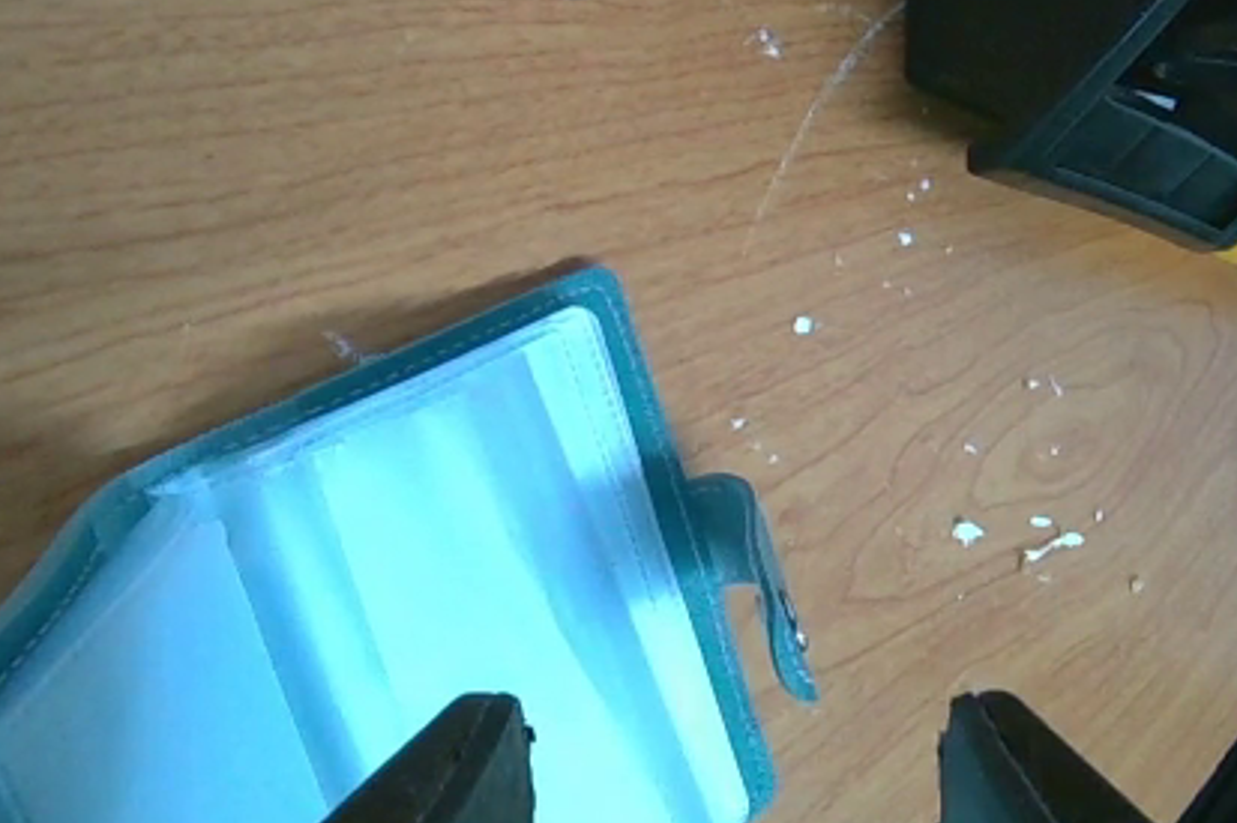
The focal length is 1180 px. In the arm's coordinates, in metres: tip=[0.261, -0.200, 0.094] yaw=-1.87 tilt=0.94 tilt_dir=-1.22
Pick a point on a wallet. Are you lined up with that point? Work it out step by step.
Wallet: pixel (468, 516)
Going straight down, the gripper lands at: (320, 658)
Offset right in the image ≈ 0.021 m
Offset up in the image ≈ 0.016 m
Image right, in the arm's axes = (cos(yaw), sin(yaw)) = (cos(-1.87), sin(-1.87)) = (-0.295, -0.956)
Image up, in the arm's axes = (-sin(yaw), cos(yaw)) = (0.956, -0.295)
Move = offset right × image right + offset up × image up = 0.021 × (-0.295, -0.956) + 0.016 × (0.956, -0.295) = (0.009, -0.025) m
Target = tip + move = (0.261, -0.200) + (0.009, -0.025) = (0.270, -0.225) m
Length of the move = √(0.009² + (-0.025)²) = 0.027 m
Lined up (within 0.02 m)? 0.027 ≥ 0.02, so no
